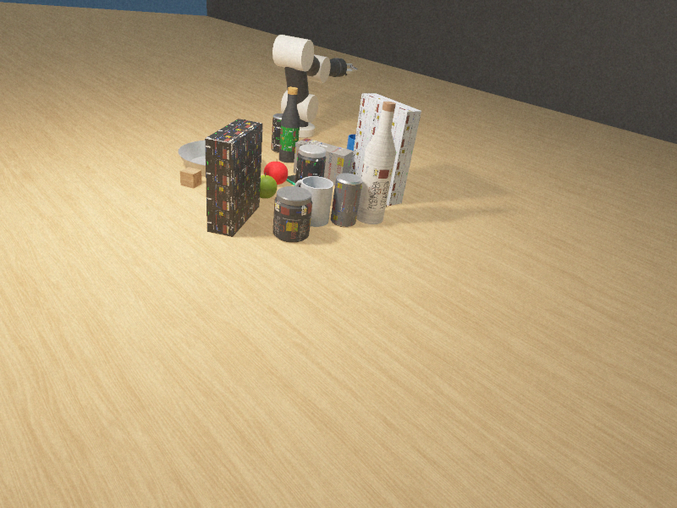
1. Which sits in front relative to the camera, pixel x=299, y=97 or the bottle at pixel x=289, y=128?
bottle at pixel x=289, y=128
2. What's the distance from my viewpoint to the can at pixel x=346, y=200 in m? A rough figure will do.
1.1
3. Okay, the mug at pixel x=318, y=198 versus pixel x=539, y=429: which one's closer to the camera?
pixel x=539, y=429
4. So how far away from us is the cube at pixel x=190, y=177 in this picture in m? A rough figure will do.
1.2
